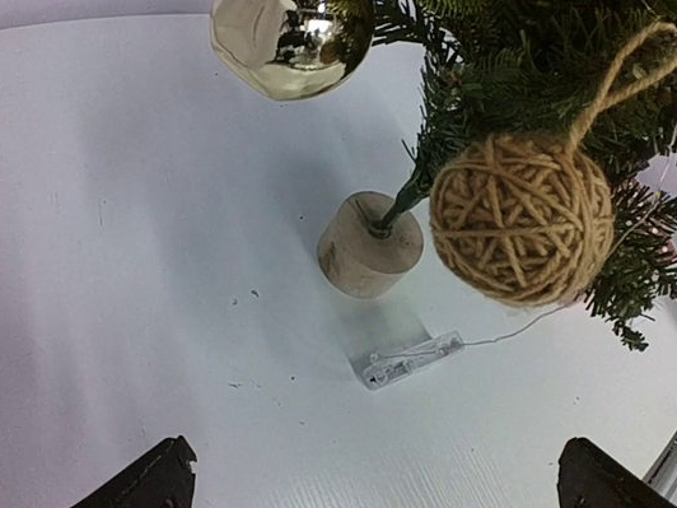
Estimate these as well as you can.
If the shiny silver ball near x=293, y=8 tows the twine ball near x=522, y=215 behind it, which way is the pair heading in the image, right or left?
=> left
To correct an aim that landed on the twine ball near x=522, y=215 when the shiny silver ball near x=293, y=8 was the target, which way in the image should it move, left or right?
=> left
